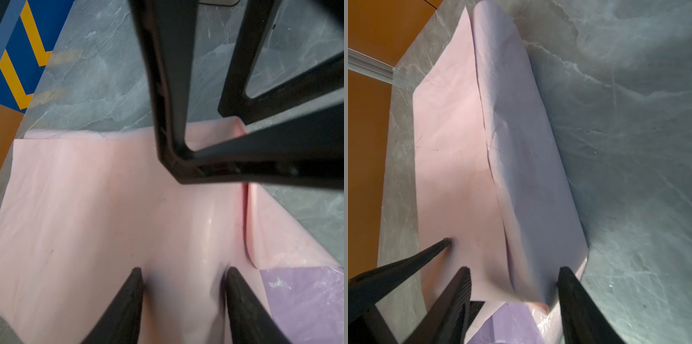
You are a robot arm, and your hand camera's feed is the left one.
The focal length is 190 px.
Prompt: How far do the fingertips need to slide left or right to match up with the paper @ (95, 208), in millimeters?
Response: left 54 mm

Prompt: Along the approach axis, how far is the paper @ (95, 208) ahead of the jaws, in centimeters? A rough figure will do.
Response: 4 cm

